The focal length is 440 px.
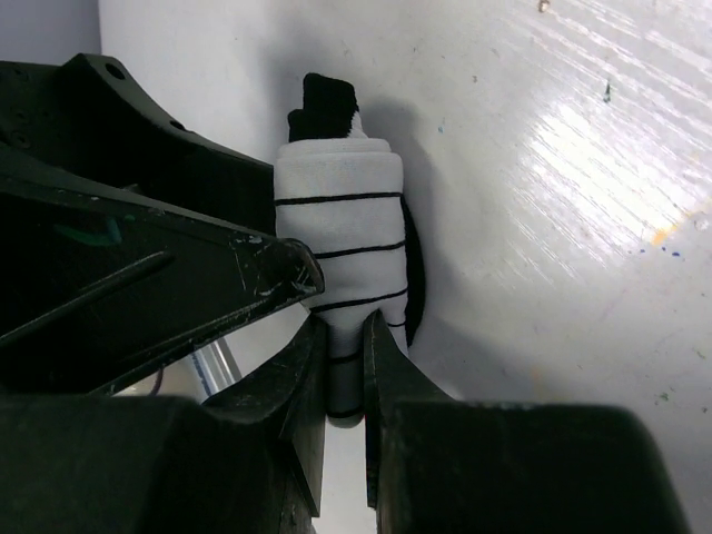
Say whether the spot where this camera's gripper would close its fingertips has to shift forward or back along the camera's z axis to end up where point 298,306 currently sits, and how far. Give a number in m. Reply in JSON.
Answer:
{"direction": "forward", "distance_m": 0.073}

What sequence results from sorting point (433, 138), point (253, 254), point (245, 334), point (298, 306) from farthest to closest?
point (245, 334) → point (298, 306) → point (433, 138) → point (253, 254)

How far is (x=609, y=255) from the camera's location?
0.10 m

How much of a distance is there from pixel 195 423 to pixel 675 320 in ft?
0.31

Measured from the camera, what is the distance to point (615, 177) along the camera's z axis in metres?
0.09

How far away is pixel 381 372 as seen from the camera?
9.0cm

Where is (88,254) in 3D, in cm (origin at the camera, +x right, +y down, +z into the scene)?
(-6.8, -0.3, 10.7)

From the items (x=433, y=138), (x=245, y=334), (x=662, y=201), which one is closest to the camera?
(x=662, y=201)

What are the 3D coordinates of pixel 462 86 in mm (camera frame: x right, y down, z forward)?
(26, -49, 118)

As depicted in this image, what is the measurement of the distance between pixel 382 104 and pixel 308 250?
64 millimetres

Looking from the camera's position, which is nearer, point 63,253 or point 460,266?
point 63,253

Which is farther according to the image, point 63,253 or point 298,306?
point 298,306

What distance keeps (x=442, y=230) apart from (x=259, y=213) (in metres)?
0.07

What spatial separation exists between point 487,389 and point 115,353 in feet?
0.35

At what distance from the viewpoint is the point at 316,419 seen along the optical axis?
0.223 ft

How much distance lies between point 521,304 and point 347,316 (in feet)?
0.16

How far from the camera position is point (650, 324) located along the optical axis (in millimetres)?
93

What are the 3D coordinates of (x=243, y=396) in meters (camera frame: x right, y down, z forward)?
(-0.021, 0.023, 0.075)

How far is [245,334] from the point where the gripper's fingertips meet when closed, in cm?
16.6

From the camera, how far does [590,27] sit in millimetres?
90

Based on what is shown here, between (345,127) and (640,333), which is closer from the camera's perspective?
(640,333)

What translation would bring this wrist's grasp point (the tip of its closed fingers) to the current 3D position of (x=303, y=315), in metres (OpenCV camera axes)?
(-0.026, 0.007, 0.070)

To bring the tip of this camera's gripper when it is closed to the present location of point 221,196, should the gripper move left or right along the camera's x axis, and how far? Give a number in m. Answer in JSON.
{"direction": "left", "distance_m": 0.050}

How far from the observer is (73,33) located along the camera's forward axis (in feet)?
1.67

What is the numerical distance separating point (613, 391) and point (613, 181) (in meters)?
0.05

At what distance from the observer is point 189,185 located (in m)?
0.17

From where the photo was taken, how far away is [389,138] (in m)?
0.15
